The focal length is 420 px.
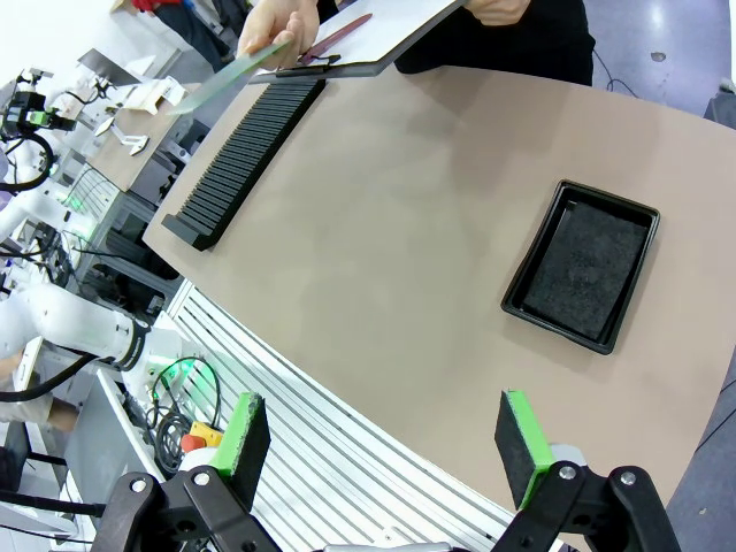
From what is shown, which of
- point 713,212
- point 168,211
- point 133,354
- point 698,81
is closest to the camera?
point 713,212

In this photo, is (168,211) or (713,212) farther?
(168,211)

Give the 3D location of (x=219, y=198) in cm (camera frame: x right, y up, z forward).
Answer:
(-31.7, 17.8, 82.3)

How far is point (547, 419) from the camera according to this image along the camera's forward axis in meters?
0.412

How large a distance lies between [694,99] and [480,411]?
5.483ft

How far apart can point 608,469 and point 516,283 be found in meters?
0.238

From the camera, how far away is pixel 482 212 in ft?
1.801

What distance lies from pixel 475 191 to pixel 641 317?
285mm

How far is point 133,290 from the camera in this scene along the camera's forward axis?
2322 mm

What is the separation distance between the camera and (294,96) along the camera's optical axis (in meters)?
0.846

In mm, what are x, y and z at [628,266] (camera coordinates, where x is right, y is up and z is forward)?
(302, 20, 418)

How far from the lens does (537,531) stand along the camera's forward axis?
0.072 meters

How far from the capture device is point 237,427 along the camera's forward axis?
0.378ft

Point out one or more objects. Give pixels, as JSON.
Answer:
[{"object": "PCB", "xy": [224, 81]}]

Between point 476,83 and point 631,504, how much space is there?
2.322 ft

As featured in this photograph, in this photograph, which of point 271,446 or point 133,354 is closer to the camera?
point 271,446

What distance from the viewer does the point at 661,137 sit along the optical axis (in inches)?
17.78

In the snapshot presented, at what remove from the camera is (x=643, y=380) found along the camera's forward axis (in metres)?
0.374
